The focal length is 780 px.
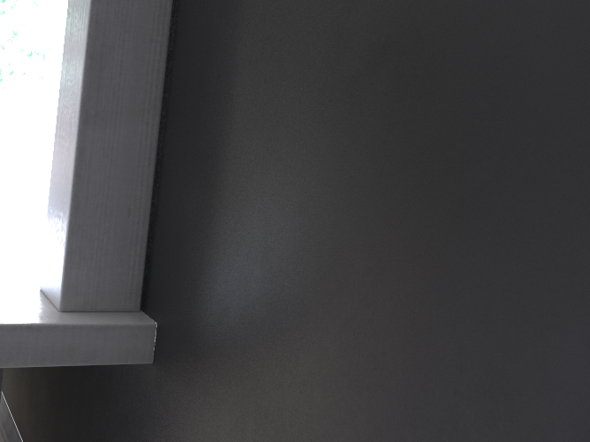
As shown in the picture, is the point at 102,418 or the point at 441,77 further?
the point at 102,418

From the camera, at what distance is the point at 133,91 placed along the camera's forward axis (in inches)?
50.0

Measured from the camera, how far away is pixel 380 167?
73 centimetres

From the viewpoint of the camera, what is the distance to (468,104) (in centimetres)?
63

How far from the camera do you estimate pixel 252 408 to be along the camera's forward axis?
944 mm

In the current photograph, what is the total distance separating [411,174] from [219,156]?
0.44 meters

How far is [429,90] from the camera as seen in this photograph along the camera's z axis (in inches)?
26.6

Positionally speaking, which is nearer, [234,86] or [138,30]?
[234,86]

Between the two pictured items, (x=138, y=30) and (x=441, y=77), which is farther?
(x=138, y=30)

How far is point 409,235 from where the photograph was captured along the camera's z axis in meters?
0.69

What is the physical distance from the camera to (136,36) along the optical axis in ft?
4.14

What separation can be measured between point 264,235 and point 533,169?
437mm

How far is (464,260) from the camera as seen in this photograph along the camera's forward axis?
2.05 feet

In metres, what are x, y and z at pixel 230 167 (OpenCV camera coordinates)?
(-0.09, -0.07, 1.05)

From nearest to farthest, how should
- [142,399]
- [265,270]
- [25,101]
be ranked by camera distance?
[265,270]
[142,399]
[25,101]

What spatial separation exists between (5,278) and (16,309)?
0.82 ft

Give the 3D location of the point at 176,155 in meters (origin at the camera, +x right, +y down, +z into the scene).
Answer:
(-0.19, -0.10, 1.24)

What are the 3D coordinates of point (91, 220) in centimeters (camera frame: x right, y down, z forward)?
(-33, 0, 127)

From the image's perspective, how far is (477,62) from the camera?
62 centimetres

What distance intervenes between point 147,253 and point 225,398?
399 mm

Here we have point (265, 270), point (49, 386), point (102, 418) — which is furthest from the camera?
point (49, 386)

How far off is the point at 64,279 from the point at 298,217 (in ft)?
1.80

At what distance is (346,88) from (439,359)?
0.98 ft
